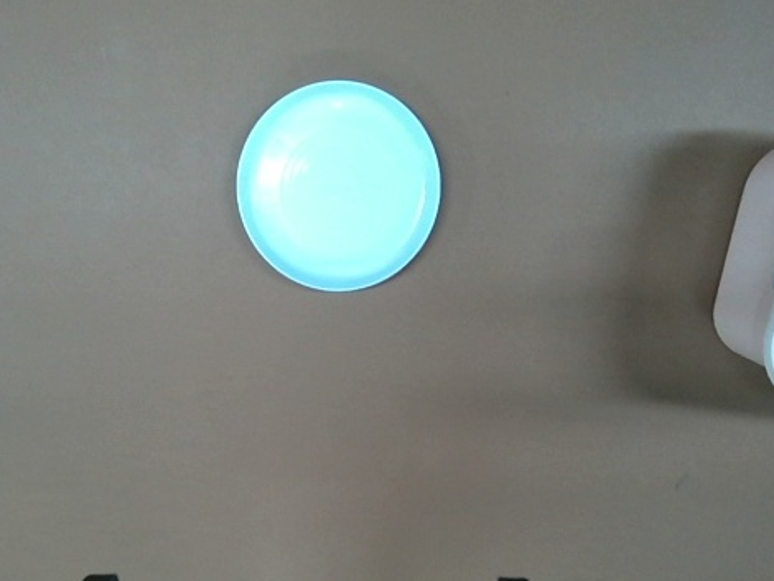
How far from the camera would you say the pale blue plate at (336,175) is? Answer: about 58.8 cm
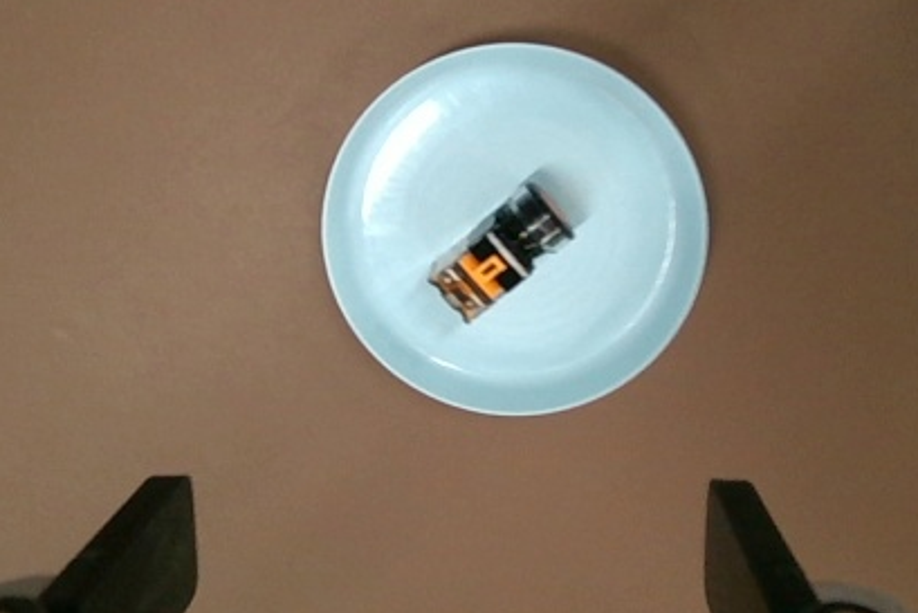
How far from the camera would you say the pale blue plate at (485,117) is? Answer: about 42.2 cm
